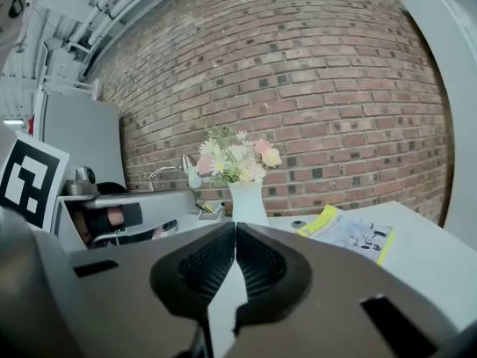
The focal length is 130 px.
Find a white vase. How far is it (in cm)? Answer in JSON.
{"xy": [248, 203], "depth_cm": 26.7}
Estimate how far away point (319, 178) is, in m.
0.49
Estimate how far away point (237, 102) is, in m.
0.56
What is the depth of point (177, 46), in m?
0.62
